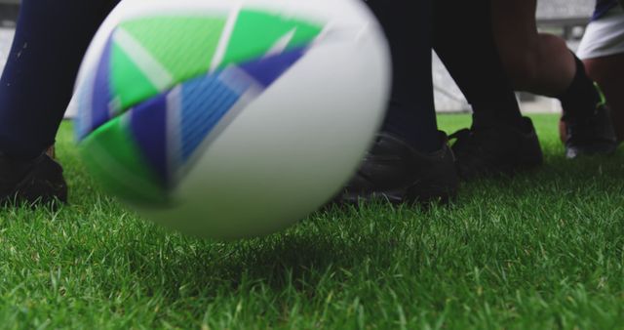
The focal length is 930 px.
[INFO] sensor-to-black sock located at [579, 95] distance: 8.9 ft.
[INFO] measured depth of the black cleat located at [402, 174]: 6.0 ft.
[INFO] measured distance the black sock located at [579, 95] to the black cleat located at [402, 174]: 3.5 ft.
